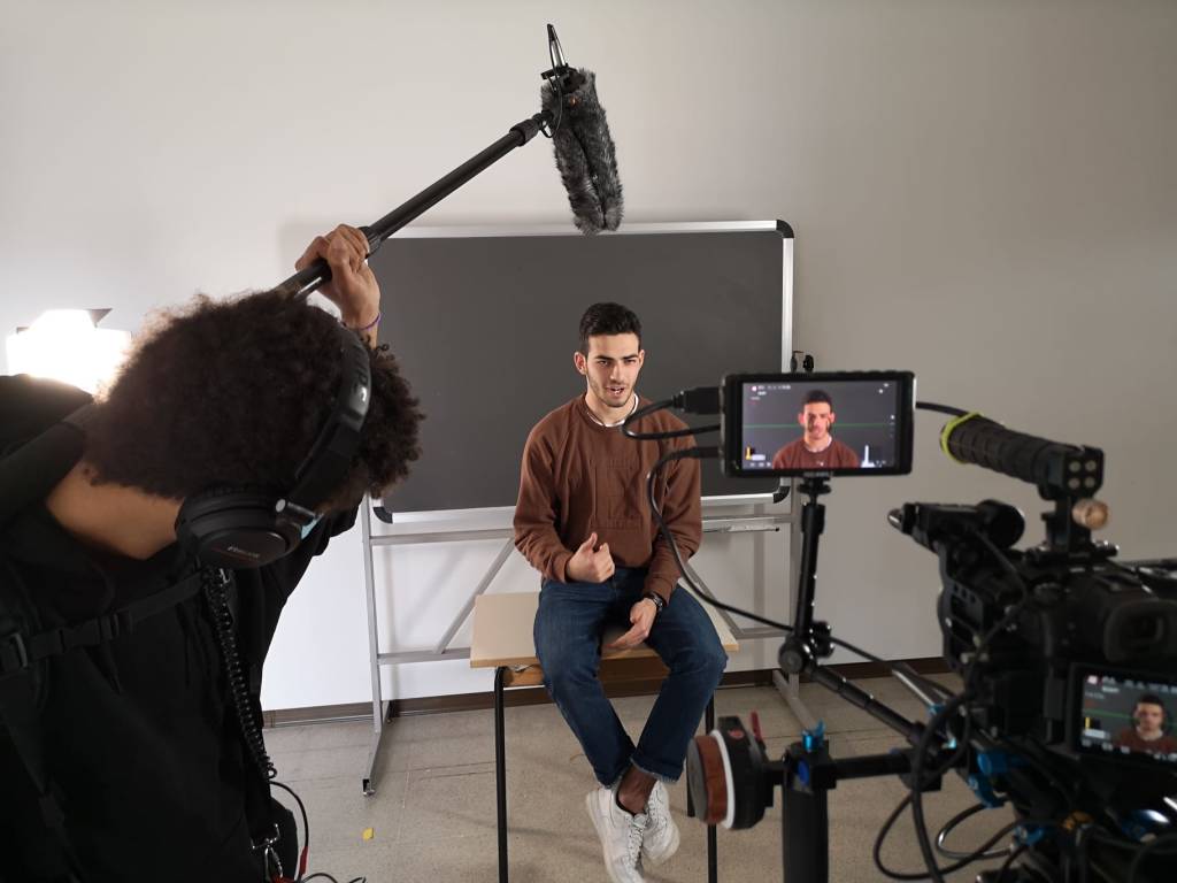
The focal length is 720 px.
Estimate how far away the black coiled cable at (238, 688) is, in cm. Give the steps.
Edges: (215, 567), (265, 779)
Actual size ≈ 29.7 cm
Size in the image = √((265 - 215)² + (779 - 567)²) = 218 px
Distance = focal length · actual size / size in the image = 720 · 29.7 / 218 = 98.1 cm
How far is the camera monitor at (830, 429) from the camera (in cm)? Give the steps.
Edges: (721, 423), (914, 423)
Actual size ≈ 19.1 cm
Size in the image = 914 - 721 = 193 px
Distance = focal length · actual size / size in the image = 720 · 19.1 / 193 = 71.3 cm
